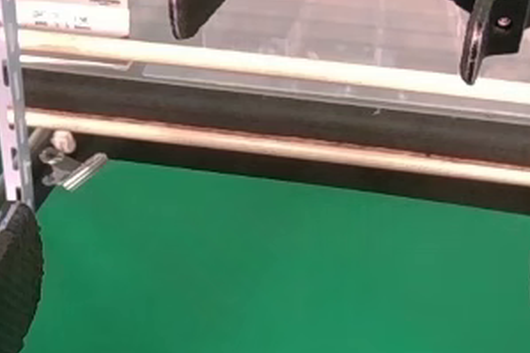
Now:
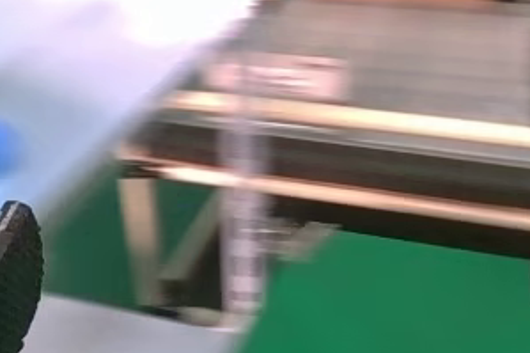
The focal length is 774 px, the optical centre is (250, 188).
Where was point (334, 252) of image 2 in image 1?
[109, 180]
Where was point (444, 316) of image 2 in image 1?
[208, 234]
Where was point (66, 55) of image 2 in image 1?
out of view
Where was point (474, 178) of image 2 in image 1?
[255, 110]
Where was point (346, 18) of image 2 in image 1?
out of view
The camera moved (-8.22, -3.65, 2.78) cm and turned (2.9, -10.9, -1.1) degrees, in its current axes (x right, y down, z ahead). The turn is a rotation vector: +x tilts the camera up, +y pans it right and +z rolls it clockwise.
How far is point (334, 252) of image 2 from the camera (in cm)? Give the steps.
In image 1: (109, 180)
Lens distortion: small
Without the rotation = (109, 180) rotated by (-2.9, 10.9, 1.1) degrees = (258, 218)
Disparity in x = 258 - 334 = -76 px
Pixels from centre = 258 - 250 = 8 px
Depth = (focal length * move right - pixels from centre * move ahead) / disparity = (774 * (-8.22) - 8 * 2.78) / (-76) = (-6362.28 - 22.24) / (-76) = -6384.52 / (-76) = 84.0 cm
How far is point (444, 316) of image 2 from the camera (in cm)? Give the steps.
In image 1: (208, 234)
Lens distortion: small
Without the rotation = (208, 234) rotated by (-2.9, 10.9, 1.1) degrees = (355, 275)
Disparity in x = 355 - 444 = -89 px
Pixels from centre = 355 - 250 = 105 px
Depth = (focal length * move right - pixels from centre * move ahead) / disparity = (774 * (-8.22) - 105 * 2.78) / (-89) = (-6362.28 - 291.9) / (-89) = -6654.18 / (-89) = 74.8 cm
